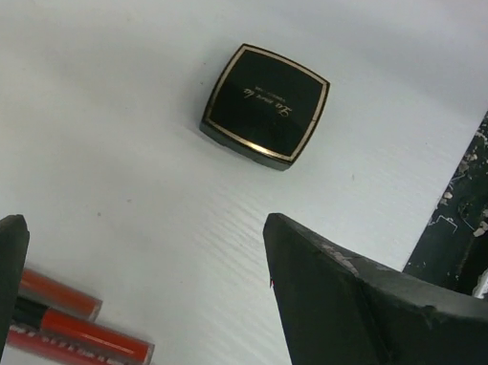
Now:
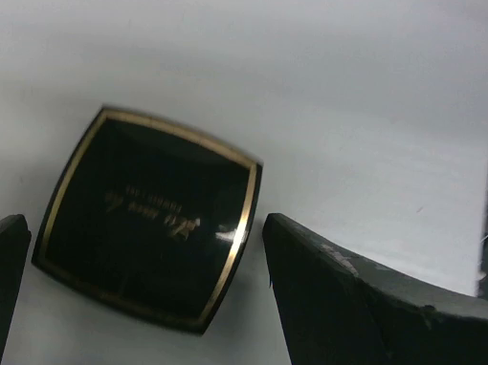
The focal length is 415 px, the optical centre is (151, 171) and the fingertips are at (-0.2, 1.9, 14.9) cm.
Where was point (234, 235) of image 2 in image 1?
[312, 117]
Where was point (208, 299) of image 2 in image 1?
[296, 147]
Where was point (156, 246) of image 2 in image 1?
[271, 117]
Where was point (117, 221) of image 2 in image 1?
[250, 103]
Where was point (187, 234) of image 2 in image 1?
[287, 113]
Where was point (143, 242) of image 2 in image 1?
[262, 113]
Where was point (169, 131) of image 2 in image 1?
[281, 60]
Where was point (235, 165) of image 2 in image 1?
[315, 81]
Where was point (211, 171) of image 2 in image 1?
[302, 83]
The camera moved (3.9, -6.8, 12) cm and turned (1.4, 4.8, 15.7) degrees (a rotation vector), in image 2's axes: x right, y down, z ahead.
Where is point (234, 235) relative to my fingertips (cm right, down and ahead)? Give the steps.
Same point in image 1: (312, 117)
Lens distortion: small
Without the rotation = (312, 117) rotated by (-1.4, -4.8, -15.7) degrees = (255, 93)
Shift in y = 93 - 235 = -142 px
Pixels from centre = 93 - 171 = -78 px
Depth = (focal length * move down - pixels from centre * move ahead) / shift = (415 * (-6.8) - (-78) * 12) / (-142) = (-2822 - (-936)) / (-142) = -1886 / (-142) = 13.3 cm
Right of the camera = (x - centre x) * depth / focal length = (234 - 151) * 13.3 / 415 = 2.7 cm
Down from the camera = (y - centre y) * depth / focal length = (235 - 171) * 13.3 / 415 = 2.1 cm
From the fingertips = (right, down, depth) - fingertips = (2.7, 2.1, 13.3) - (-0.2, 1.9, 14.9) = (2.9, 0.2, -1.6) cm
Would closing now pinch that exact spot? maybe
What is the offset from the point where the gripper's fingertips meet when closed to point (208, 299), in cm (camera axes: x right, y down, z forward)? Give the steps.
Same point in image 1: (296, 147)
Lens distortion: small
Without the rotation = (296, 147) rotated by (-1.4, -4.8, -15.7) degrees = (248, 125)
Shift in y = 125 - 299 = -174 px
Pixels from centre = 125 - 171 = -46 px
Depth = (focal length * move down - pixels from centre * move ahead) / shift = (415 * (-6.8) - (-46) * 12) / (-174) = (-2822 - (-552)) / (-174) = -2270 / (-174) = 13.0 cm
Right of the camera = (x - centre x) * depth / focal length = (208 - 151) * 13.0 / 415 = 1.8 cm
Down from the camera = (y - centre y) * depth / focal length = (299 - 171) * 13.0 / 415 = 4.0 cm
From the fingertips = (right, down, depth) - fingertips = (1.8, 4.0, 13.0) - (-0.2, 1.9, 14.9) = (2.0, 2.1, -1.9) cm
Would closing now pinch that exact spot? maybe
